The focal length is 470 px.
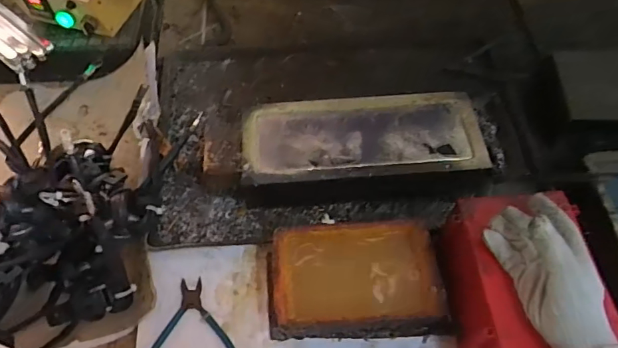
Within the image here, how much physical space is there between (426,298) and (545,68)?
43.7 cm

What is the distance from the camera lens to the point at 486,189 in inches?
27.06

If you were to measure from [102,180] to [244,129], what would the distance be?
0.211 metres

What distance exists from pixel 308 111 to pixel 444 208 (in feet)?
0.819

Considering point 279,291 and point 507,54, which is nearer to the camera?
point 279,291

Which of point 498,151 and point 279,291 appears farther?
point 498,151

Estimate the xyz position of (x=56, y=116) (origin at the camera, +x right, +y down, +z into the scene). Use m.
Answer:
(-0.455, -0.104, 0.841)

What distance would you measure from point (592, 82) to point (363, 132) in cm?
40.6

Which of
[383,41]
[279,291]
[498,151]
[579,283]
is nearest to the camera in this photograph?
[579,283]

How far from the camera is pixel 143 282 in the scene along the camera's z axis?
0.635m

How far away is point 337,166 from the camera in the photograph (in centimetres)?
64.8

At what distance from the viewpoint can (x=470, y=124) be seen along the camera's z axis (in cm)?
68.1

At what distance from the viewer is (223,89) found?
84.2 centimetres

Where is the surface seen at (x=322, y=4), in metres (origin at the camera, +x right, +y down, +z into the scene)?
(0.029, -0.357, 0.983)

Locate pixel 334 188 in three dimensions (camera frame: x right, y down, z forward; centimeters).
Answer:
(3.8, 2.2, 69.1)

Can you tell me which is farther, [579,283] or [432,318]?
[432,318]

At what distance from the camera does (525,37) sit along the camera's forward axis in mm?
856

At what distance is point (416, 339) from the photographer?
604mm

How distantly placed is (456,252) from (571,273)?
0.479 ft

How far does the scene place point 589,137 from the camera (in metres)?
0.801

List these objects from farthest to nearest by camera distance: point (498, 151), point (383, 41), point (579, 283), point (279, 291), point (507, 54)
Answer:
point (383, 41) → point (507, 54) → point (498, 151) → point (279, 291) → point (579, 283)

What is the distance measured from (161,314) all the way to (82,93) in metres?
0.457

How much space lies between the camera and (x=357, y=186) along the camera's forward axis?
27.22 inches
